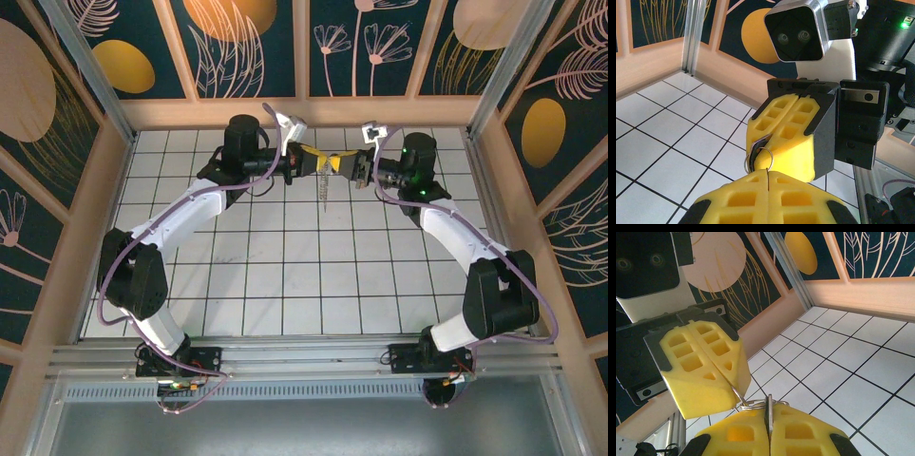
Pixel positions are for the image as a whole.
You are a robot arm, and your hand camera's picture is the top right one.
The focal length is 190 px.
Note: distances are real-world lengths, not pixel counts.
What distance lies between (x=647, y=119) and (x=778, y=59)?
440 millimetres

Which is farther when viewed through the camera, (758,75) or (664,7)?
(758,75)

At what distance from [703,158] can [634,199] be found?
5.94 inches

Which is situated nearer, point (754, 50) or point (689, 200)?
point (689, 200)

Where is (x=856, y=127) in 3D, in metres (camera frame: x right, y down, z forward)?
(0.073, 0.011, 0.145)

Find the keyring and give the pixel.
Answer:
[772, 158]

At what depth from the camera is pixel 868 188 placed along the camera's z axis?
1.854 feet

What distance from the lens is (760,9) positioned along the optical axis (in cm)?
58.2

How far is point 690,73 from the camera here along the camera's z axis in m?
0.747

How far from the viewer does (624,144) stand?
0.396 meters

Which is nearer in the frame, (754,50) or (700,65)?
(754,50)

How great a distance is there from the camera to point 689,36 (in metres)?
0.665

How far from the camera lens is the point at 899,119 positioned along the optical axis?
0.208 meters

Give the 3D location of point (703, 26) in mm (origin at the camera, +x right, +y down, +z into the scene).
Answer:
(-219, -312, 660)

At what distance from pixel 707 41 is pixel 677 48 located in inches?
4.30

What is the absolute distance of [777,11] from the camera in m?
0.130

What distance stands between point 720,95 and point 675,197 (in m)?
0.381

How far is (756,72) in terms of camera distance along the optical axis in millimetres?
693
